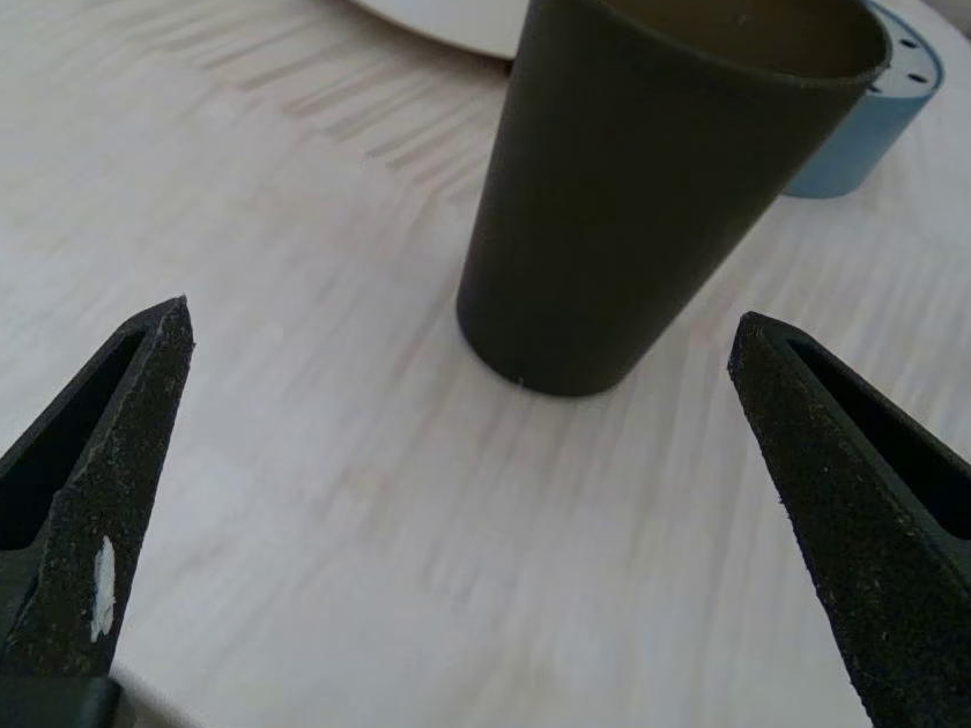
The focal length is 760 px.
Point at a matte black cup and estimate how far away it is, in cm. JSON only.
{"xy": [653, 156], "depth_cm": 17.6}
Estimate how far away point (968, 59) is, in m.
0.490
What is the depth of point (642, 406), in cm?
25.5
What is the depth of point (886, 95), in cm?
31.6
